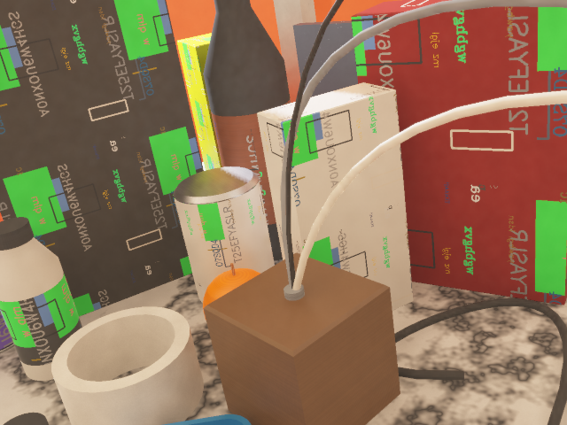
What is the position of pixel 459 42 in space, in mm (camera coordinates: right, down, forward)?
(123, -119, 436)

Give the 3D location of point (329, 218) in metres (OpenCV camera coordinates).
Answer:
(0.033, 0.004, 0.452)

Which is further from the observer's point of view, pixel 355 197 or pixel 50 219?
pixel 50 219

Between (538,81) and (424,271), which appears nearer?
(538,81)

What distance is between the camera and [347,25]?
99.2cm

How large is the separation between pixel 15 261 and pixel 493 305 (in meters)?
0.37

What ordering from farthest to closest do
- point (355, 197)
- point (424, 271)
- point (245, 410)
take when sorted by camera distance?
point (424, 271) → point (355, 197) → point (245, 410)

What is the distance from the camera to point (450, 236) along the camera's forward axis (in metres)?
0.51

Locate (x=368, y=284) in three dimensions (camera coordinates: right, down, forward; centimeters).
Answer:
(5.3, 4.5, 38.7)

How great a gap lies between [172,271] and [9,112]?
0.21 meters

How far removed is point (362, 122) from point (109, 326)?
0.24 metres

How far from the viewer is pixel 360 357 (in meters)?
0.38

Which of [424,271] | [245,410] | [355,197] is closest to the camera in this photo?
[245,410]

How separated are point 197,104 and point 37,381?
1.046 feet

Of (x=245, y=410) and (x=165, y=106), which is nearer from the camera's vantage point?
(x=245, y=410)

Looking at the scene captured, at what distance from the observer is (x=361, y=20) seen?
1.529ft

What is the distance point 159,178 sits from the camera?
0.58 meters

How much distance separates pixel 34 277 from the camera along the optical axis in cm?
46.6

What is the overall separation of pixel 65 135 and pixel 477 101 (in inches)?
13.07

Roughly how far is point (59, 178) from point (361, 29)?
0.28 m

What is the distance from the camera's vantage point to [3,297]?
46.7 centimetres

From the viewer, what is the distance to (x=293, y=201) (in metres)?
0.44

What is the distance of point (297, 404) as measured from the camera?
1.161ft
